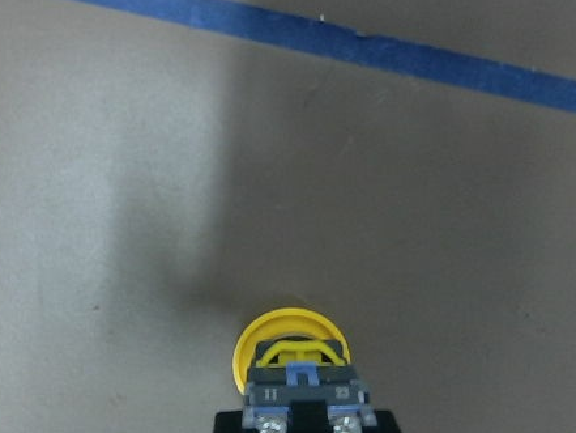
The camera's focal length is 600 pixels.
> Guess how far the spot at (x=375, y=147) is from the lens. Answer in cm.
It's 19.8 centimeters away.
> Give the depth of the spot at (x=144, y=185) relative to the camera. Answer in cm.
Roughly 19.3 centimeters from the viewpoint.
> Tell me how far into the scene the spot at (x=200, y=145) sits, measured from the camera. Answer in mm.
It's 192 millimeters away.
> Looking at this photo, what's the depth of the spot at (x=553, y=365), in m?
It's about 0.221 meters away.
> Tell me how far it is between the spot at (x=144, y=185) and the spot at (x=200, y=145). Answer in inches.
Best guess: 0.9 inches.
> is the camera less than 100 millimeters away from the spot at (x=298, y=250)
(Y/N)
N
